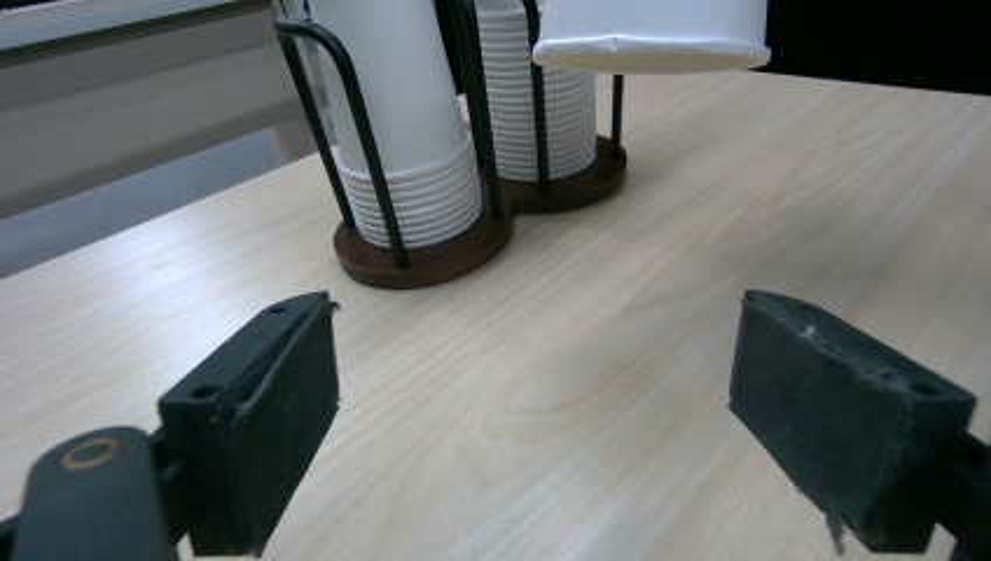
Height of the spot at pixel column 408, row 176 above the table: 0.055 m
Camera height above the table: 0.156 m
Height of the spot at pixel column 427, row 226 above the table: 0.025 m
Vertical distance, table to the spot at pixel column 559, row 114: 0.054 m
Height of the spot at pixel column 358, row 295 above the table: 0.000 m
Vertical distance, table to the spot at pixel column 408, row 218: 0.032 m
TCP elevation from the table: 0.081 m
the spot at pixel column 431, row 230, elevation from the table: 0.022 m
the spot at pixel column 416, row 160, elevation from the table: 0.061 m
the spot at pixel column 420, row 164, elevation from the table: 0.059 m
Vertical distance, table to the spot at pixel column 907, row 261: 0.000 m
